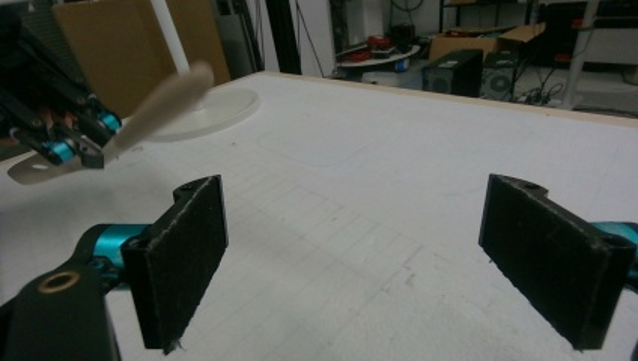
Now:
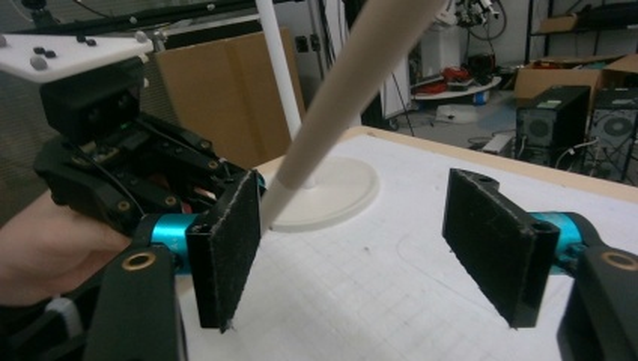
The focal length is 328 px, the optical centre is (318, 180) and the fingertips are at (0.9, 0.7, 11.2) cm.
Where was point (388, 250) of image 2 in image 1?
[251, 142]
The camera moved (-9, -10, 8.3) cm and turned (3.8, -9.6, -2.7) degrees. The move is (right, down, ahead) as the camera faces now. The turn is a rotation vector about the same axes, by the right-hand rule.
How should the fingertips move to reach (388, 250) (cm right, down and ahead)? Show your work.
Same point in image 1: (251, 142)
Lens distortion: small
Corrected for the turn = (251, 142) rotated by (-3.8, 9.6, 2.7) degrees = (308, 163)
Disparity in y = 163 - 250 = -87 px
Pixels from centre = 163 - 180 = -17 px
Depth = (focal length × move down - pixels from centre × move ahead) / disparity = (328 × (-10) - (-17) × 8.3) / (-87) = (-3280 - (-141.1)) / (-87) = -3138.9 / (-87) = 36.1 cm
Right of the camera = (x - centre x) × depth / focal length = (388 - 318) × 36.1 / 328 = 7.7 cm
Down from the camera = (y - centre y) × depth / focal length = (250 - 180) × 36.1 / 328 = 7.7 cm
From the fingertips = (right, down, depth) - fingertips = (7.7, 7.7, 36.1) - (0.9, 0.7, 11.2) = (6.8, 7.0, 24.9) cm
Between the fingers? no
